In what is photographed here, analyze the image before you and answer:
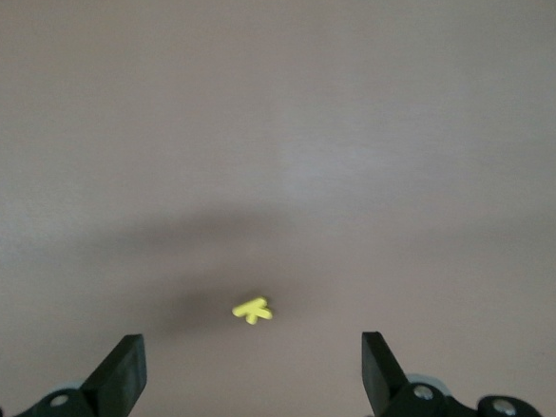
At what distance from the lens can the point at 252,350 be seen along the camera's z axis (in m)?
0.373

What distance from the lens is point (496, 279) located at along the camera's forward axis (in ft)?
1.223

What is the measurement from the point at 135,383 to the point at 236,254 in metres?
0.231

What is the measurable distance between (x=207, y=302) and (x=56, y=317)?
15.3cm

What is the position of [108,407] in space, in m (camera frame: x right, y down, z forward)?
(-0.054, 0.064, 0.117)

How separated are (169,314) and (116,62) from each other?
256 millimetres

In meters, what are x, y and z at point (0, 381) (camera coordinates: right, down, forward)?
(-0.279, 0.174, 0.370)

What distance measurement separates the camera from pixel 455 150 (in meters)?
0.366

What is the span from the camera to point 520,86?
0.363 metres

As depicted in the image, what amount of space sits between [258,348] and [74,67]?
333 mm

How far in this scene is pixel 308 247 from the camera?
0.370m

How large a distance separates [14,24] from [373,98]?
0.359m

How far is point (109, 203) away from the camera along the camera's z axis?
14.33 inches

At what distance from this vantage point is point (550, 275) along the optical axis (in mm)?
373

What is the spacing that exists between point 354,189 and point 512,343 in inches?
8.95

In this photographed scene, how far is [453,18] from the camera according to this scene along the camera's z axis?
359 mm

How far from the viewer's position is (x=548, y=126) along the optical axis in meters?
0.366

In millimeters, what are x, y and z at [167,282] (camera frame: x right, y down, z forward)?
(-110, 74, 369)
